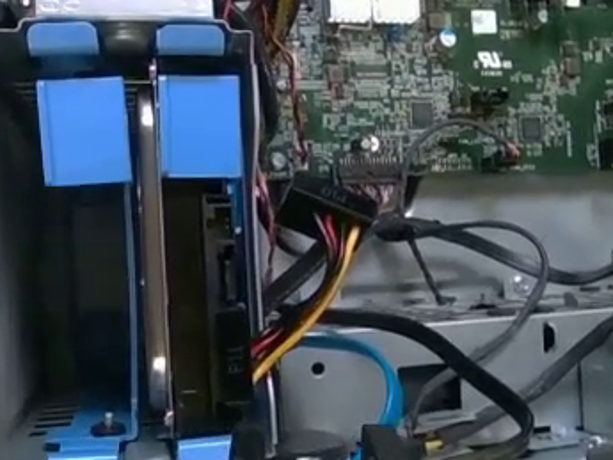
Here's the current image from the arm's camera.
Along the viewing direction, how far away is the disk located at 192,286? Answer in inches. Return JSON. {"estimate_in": 7.2}
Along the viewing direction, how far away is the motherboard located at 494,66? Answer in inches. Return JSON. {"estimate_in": 14.0}
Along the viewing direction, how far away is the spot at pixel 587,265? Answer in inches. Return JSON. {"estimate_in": 14.9}
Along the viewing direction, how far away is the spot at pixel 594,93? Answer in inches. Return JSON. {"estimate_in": 14.6}
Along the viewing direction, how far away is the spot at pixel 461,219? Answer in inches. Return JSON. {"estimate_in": 14.2}
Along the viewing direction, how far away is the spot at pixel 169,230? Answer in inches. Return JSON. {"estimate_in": 7.1}
